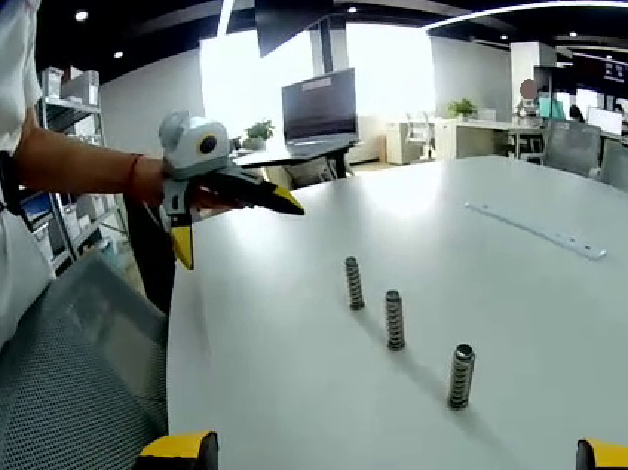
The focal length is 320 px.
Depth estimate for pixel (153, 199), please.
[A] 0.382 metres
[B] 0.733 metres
[A] 0.382 metres
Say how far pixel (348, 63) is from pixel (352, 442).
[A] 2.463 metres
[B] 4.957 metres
[B] 4.957 metres
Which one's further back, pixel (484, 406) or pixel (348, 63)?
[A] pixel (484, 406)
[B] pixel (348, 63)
[B] pixel (348, 63)
